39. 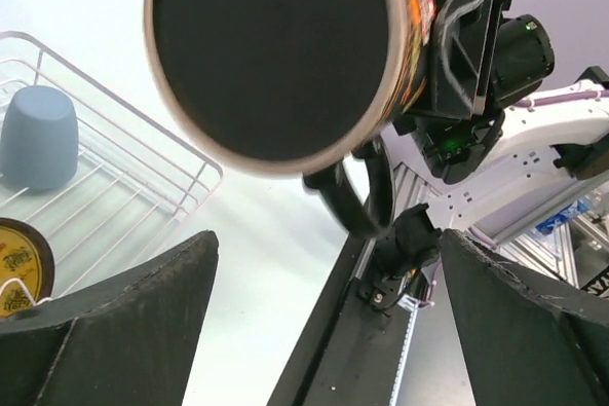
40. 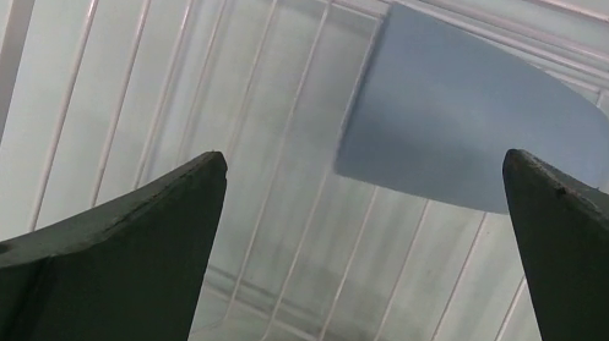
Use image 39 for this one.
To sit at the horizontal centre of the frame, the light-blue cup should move right.
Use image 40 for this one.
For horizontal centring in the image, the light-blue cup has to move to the left.
